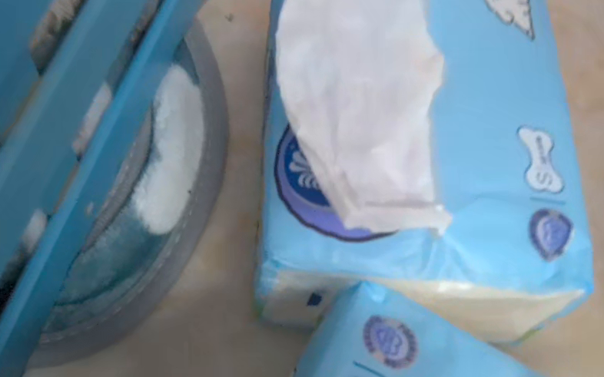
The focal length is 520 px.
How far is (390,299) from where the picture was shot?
0.14m

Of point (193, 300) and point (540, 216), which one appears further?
point (193, 300)

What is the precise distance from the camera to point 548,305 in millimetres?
157

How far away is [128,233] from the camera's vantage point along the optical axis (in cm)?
18.3

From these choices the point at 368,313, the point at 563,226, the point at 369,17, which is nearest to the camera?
the point at 368,313

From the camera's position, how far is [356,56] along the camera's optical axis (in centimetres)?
17.2

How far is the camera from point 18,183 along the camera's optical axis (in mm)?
134

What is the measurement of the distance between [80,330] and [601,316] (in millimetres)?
201

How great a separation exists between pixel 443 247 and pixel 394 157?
2.8 centimetres

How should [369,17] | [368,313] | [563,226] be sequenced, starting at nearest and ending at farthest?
[368,313] < [563,226] < [369,17]

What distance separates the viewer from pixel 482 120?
6.74 inches

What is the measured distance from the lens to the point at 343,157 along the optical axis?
0.483 feet

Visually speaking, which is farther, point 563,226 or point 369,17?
point 369,17

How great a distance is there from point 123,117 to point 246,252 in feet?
0.21

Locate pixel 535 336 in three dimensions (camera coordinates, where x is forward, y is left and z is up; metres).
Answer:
(0.201, -0.090, -0.055)

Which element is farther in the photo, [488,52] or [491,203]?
[488,52]

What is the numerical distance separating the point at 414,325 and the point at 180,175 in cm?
10.7

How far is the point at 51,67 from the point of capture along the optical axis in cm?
14.5

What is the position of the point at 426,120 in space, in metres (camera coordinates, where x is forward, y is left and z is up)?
(0.165, -0.037, 0.018)

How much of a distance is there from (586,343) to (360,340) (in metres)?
0.12

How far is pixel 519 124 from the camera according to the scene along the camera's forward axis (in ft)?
0.57

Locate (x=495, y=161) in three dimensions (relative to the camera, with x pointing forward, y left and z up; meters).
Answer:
(0.163, -0.057, 0.006)
